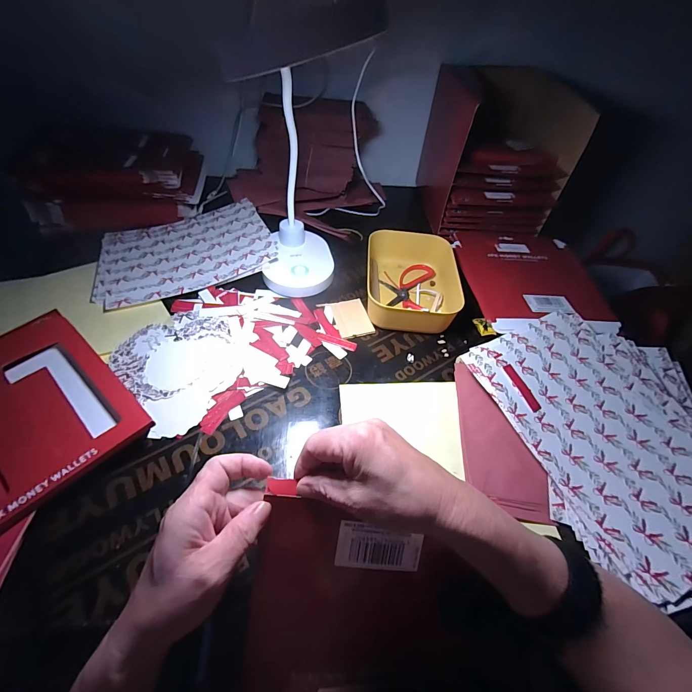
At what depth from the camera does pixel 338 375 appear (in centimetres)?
45.5

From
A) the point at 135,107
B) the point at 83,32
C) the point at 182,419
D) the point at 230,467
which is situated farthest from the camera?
the point at 135,107

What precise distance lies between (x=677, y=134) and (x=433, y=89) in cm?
82.1

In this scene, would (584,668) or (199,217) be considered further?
(199,217)

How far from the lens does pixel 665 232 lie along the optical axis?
1.031 meters

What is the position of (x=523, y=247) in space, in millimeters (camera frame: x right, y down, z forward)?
(327, -182, 629)

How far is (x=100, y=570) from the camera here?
0.993ft

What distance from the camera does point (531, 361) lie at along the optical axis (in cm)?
42.4

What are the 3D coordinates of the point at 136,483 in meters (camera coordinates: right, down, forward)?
(-0.214, 0.141, 0.348)

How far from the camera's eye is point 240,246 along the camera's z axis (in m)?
0.572

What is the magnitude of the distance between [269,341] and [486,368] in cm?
28.3

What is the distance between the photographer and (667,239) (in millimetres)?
1027

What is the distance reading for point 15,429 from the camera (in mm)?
335

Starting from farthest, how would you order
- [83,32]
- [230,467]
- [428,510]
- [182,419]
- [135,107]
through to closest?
[135,107]
[83,32]
[182,419]
[230,467]
[428,510]

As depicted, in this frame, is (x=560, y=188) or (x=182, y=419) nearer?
(x=182, y=419)

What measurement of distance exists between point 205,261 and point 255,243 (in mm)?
87

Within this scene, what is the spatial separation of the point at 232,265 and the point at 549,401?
48.5 cm

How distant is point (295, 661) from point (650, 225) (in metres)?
1.430

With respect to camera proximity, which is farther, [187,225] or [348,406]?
[187,225]

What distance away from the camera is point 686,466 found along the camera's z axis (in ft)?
1.179

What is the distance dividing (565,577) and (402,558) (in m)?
0.114

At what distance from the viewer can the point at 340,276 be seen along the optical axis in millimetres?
579

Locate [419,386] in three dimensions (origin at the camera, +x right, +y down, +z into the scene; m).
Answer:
(0.098, 0.054, 0.456)
